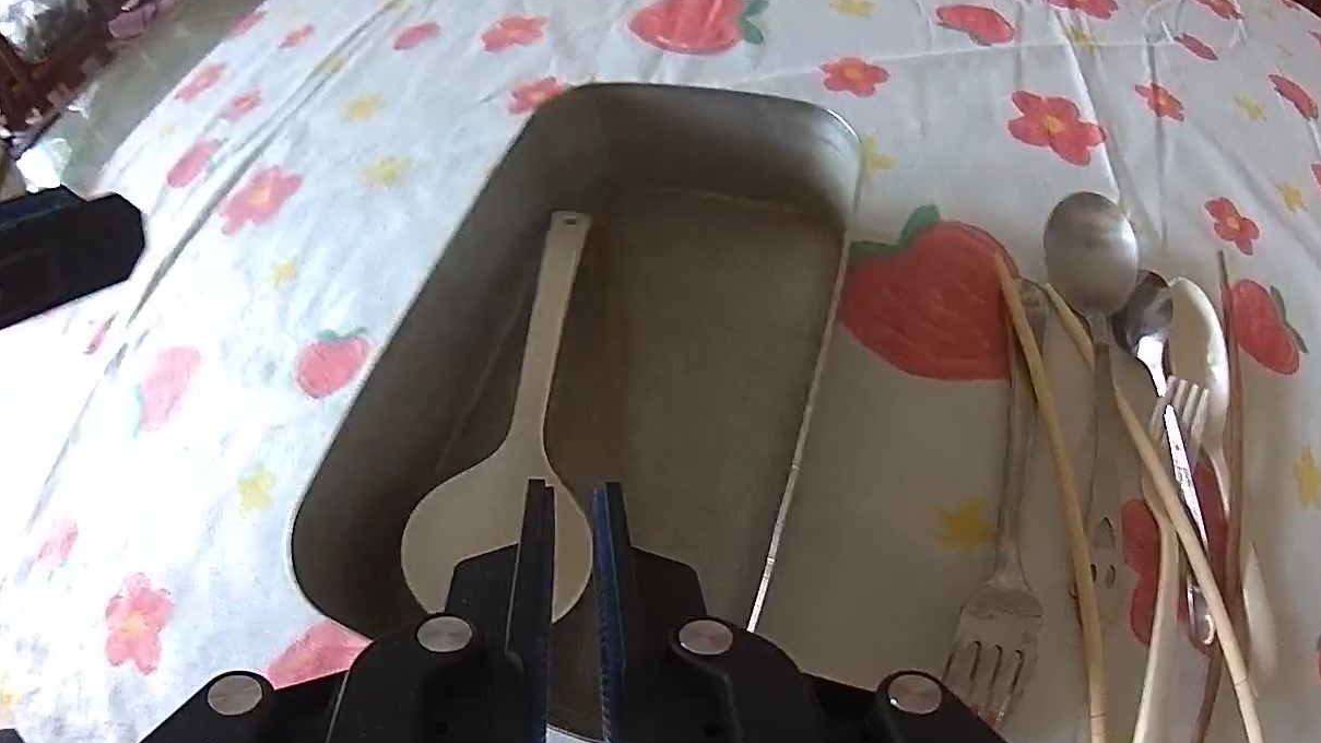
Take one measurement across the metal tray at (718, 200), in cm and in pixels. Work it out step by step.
Actual size ~ 13.3 cm
Opposite edges: (401, 324), (806, 423)
Size in the image = sqrt((806 - 401)**2 + (423 - 324)**2) = 417 px
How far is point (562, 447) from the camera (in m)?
0.223
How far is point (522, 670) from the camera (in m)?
0.079
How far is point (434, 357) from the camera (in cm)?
21.4
